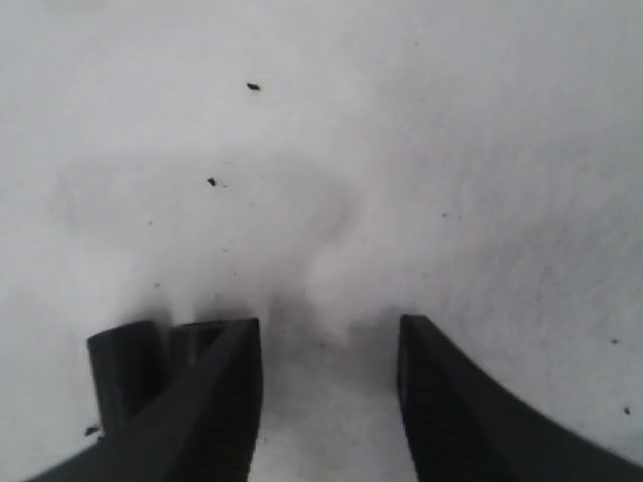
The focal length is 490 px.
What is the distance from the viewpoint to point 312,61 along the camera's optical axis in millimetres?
148

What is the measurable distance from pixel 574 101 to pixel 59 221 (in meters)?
0.155

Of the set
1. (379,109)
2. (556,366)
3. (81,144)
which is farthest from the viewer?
(81,144)

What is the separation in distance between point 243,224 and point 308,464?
6.7 cm

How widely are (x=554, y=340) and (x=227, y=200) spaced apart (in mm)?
95

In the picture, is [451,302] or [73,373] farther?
[73,373]

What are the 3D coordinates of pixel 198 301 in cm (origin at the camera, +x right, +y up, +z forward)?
(-3.6, -2.4, 14.5)

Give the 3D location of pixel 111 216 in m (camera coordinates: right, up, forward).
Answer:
(-0.066, 0.001, 0.156)

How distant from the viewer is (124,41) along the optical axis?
16.4cm

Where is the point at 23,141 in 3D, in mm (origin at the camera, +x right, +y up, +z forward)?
(-100, 26, 167)

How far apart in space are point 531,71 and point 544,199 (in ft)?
0.113

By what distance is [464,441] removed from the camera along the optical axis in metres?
0.071

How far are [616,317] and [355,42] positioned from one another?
3.93 inches

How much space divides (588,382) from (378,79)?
0.310 feet

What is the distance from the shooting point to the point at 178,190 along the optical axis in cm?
15.2

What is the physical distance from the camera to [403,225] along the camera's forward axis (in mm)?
134

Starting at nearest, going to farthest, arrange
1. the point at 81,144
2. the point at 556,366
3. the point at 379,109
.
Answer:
the point at 556,366, the point at 379,109, the point at 81,144

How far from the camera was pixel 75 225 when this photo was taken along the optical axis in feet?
0.519

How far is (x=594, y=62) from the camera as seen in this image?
12.9 cm

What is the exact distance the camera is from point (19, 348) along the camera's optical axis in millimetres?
156

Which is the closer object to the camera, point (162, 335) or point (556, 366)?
point (556, 366)

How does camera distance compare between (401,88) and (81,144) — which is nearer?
(401,88)

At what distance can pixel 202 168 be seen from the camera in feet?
0.496
